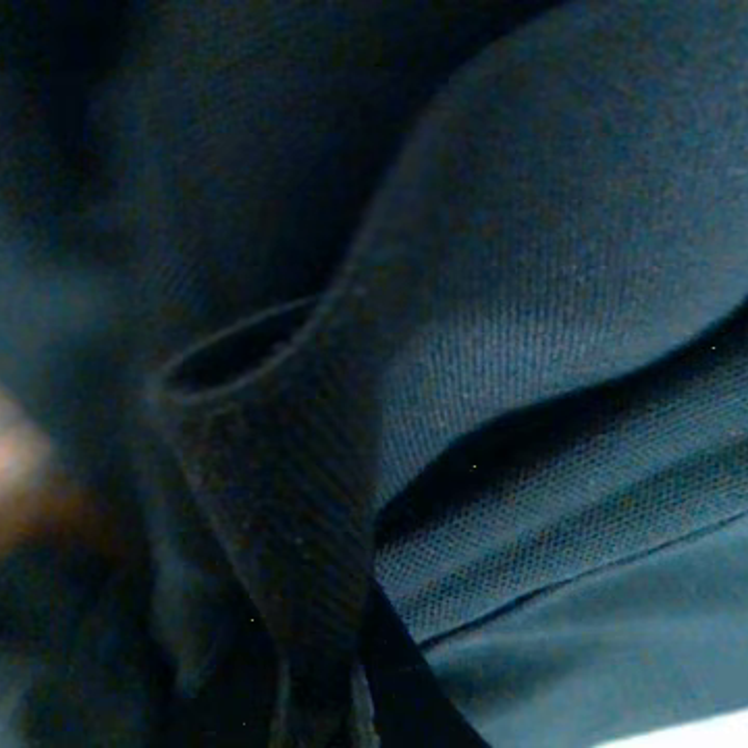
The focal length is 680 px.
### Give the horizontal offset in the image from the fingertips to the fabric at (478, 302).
2.9 centimetres to the right.

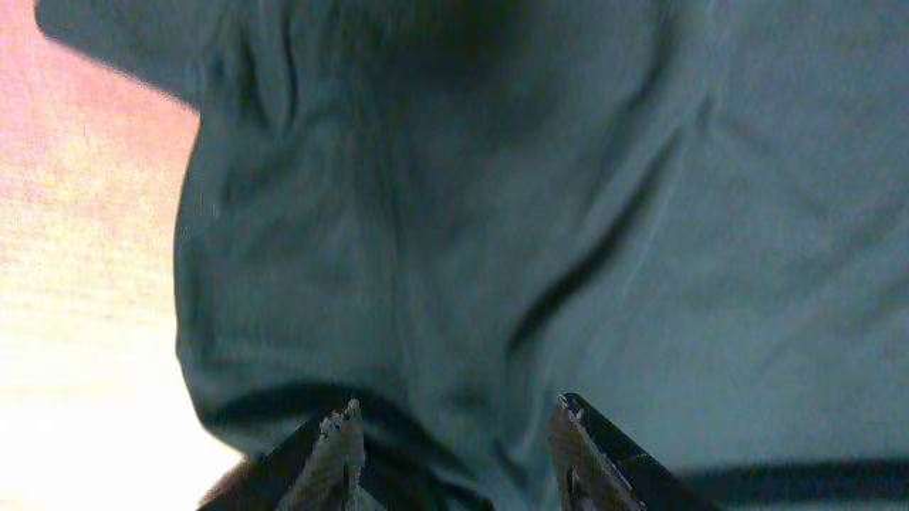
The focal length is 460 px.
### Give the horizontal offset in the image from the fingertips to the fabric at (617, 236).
7.4 centimetres to the right.

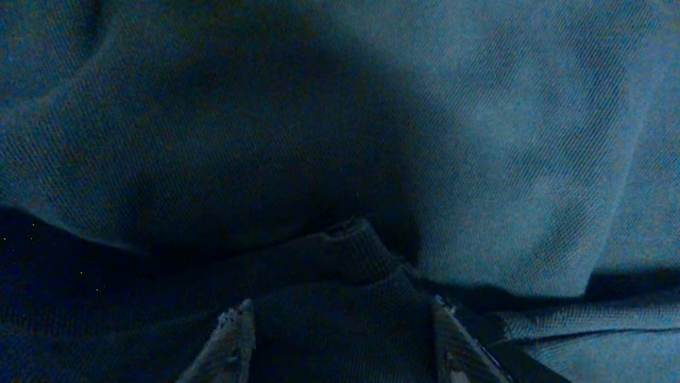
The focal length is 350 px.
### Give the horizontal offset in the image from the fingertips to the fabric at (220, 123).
3.3 centimetres to the left.

